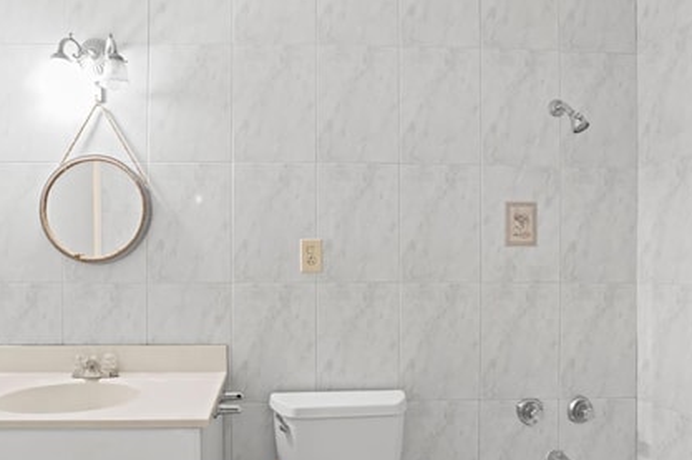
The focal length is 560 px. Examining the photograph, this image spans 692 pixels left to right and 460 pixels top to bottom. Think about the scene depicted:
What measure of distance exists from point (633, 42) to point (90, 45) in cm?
192

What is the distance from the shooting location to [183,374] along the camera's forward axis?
181cm

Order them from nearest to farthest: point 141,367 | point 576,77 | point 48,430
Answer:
point 48,430, point 141,367, point 576,77

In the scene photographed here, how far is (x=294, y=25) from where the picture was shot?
200 cm

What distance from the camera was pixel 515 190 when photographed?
2.07m

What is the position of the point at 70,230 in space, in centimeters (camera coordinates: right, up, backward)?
(-95, 0, -182)

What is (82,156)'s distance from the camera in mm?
1854

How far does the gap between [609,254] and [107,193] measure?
1797 mm

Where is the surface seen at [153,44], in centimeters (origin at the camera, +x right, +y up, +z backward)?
(-67, 64, -193)

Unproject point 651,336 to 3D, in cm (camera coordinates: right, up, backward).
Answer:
(106, -38, -205)

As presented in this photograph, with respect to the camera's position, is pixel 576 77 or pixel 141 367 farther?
pixel 576 77

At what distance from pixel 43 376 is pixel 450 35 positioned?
1840mm

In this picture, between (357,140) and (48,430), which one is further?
(357,140)

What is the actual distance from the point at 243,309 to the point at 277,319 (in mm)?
127

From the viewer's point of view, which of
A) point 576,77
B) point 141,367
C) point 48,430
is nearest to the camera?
point 48,430

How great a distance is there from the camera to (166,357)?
1825 mm

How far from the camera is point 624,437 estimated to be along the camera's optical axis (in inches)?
82.0

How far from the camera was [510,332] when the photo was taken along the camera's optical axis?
203 centimetres

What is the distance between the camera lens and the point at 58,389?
1.64 m

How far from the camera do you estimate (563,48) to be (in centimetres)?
215

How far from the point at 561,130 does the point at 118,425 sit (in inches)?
69.7

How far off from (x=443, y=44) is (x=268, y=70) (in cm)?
63

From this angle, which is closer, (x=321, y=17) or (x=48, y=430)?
(x=48, y=430)
